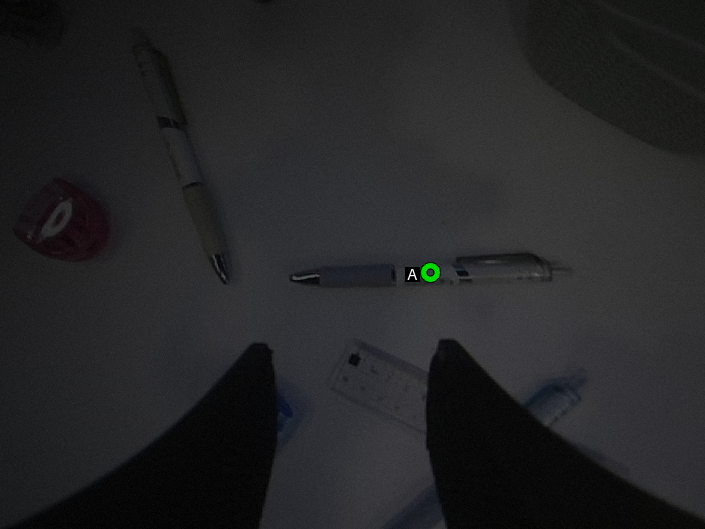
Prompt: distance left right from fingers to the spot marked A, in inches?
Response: right: 1.8 inches

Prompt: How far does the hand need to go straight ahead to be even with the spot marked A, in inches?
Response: 6.0 inches

